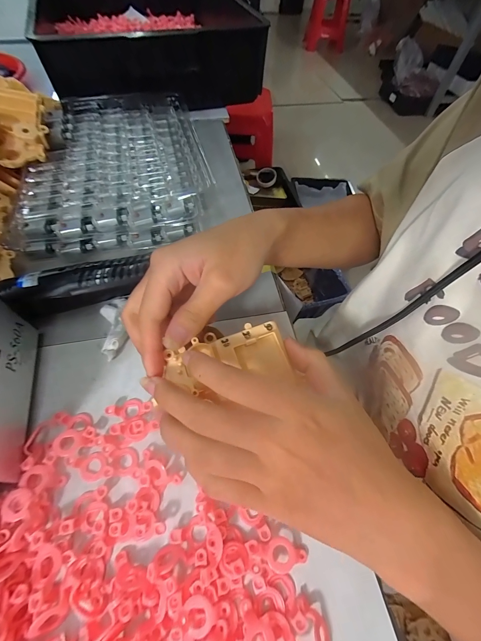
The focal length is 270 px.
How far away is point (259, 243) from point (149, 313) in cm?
8.7

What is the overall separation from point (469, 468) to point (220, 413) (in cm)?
15.7

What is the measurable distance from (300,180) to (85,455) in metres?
1.67

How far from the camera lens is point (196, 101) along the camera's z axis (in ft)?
1.47

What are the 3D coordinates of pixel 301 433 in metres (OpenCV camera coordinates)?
(0.030, 0.056, 0.135)

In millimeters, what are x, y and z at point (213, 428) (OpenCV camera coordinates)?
(-14, 55, 140)

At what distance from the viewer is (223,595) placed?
158 mm

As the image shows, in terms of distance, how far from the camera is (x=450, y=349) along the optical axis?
18.3cm

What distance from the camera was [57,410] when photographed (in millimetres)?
213

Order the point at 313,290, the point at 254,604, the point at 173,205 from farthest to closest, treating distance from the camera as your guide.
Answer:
the point at 313,290
the point at 173,205
the point at 254,604

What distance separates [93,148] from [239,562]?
44.2 cm

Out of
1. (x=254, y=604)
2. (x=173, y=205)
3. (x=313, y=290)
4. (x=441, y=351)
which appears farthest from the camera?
(x=313, y=290)

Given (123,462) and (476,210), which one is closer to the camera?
(476,210)

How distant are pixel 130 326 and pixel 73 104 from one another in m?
0.39

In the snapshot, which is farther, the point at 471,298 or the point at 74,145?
the point at 74,145

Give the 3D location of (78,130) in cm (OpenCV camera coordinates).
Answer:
(-21.3, -24.9, 35.4)

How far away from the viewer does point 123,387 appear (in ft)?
0.74

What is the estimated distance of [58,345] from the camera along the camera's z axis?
0.24 meters

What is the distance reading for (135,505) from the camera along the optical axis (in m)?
0.17

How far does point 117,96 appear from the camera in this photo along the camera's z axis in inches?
15.23

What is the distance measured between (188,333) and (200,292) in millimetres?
28

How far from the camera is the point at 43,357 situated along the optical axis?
23.6 cm

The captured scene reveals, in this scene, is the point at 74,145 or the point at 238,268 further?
the point at 74,145
